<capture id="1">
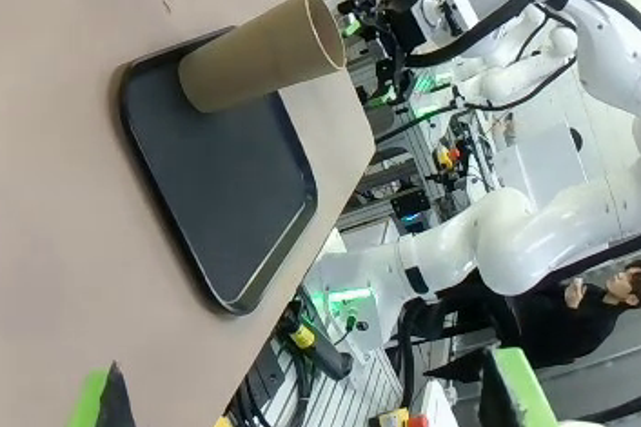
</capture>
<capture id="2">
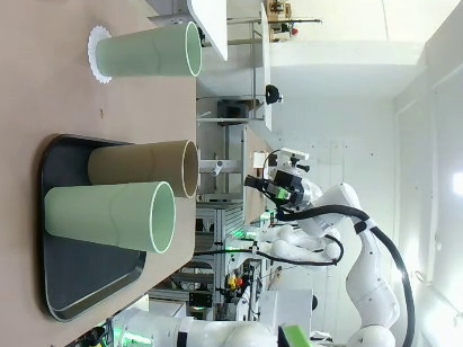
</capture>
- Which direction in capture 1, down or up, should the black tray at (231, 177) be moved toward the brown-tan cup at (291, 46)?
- up
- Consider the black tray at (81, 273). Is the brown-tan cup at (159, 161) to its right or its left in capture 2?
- right
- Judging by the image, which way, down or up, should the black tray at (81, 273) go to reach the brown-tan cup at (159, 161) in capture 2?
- up
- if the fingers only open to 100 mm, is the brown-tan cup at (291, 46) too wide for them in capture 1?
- nope
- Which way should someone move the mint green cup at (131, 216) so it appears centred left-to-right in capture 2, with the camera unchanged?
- right
